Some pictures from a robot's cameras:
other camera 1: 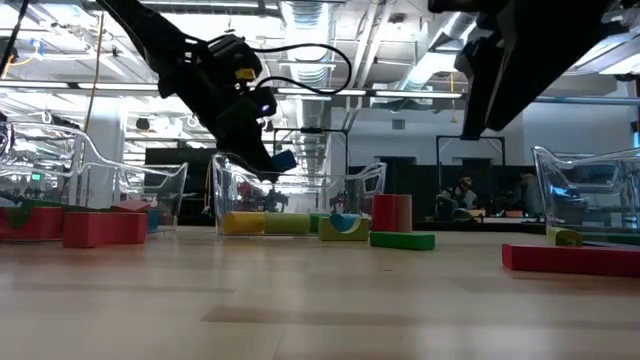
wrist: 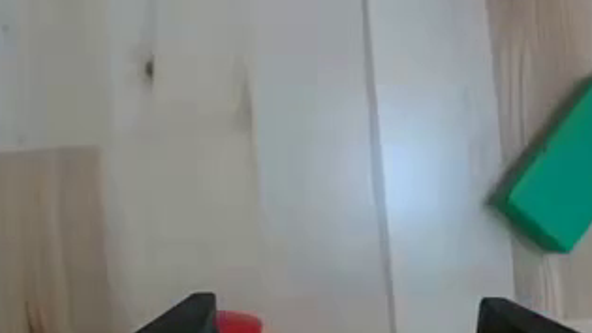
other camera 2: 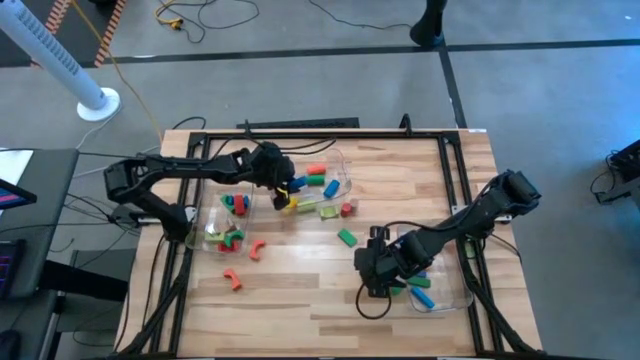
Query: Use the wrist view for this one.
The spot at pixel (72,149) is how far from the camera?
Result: 203mm
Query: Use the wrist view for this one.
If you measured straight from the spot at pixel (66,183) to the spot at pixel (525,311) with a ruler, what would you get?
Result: 154mm
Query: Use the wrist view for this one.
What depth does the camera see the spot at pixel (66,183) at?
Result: 201mm
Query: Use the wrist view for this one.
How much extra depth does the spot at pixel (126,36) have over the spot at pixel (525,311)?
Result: 114mm
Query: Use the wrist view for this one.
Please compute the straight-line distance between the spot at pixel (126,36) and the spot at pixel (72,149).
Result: 42mm
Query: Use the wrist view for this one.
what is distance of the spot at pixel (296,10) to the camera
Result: 217mm
